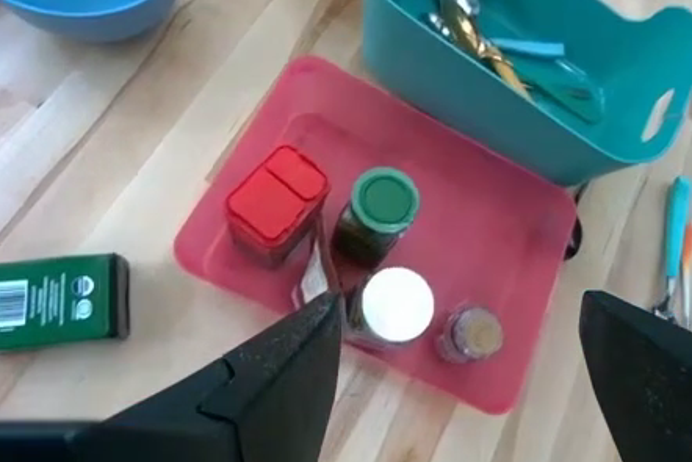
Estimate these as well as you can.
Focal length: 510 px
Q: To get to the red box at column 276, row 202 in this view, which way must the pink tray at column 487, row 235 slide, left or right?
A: left
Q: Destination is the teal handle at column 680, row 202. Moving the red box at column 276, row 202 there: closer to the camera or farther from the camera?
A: farther
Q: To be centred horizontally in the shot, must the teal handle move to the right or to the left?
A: left
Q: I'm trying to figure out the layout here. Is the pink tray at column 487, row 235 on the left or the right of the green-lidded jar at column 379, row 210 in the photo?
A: right
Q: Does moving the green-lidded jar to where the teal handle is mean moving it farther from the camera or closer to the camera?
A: farther
